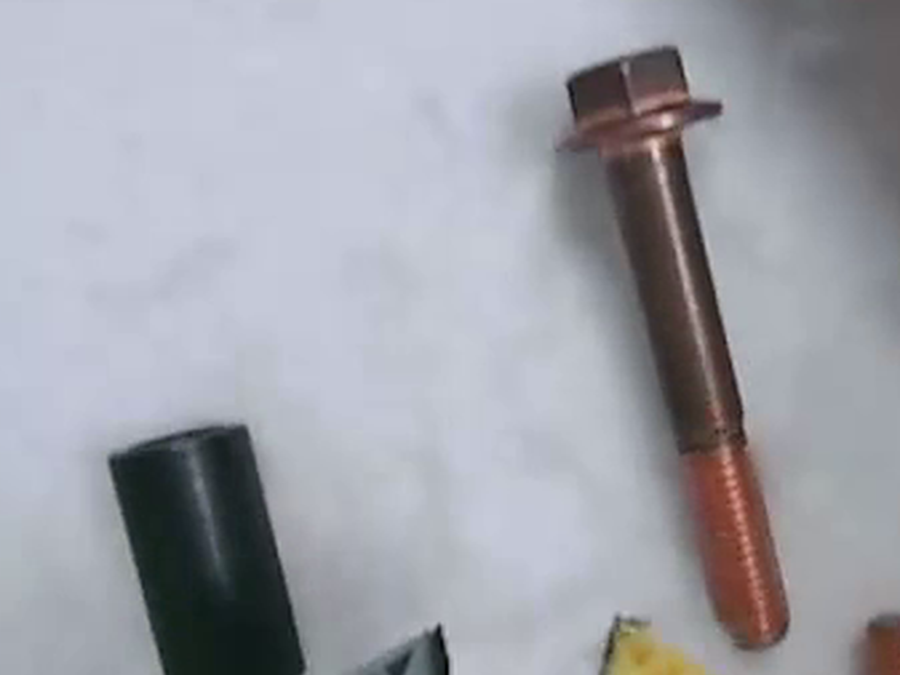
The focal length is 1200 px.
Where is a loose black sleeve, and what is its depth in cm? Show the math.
Location: (209, 566)
Edge pixels: (141, 586), (276, 552)
Span in the image = sqrt((276 - 141)^2 + (586 - 552)^2) = 139 px
Real span ≈ 1.8 cm
Depth = focal length * real span / span in the image = 1200 * 1.8 / 139 = 15.5 cm
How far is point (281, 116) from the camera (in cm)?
16.2
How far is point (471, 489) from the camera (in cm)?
16.6
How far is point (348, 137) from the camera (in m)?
0.162
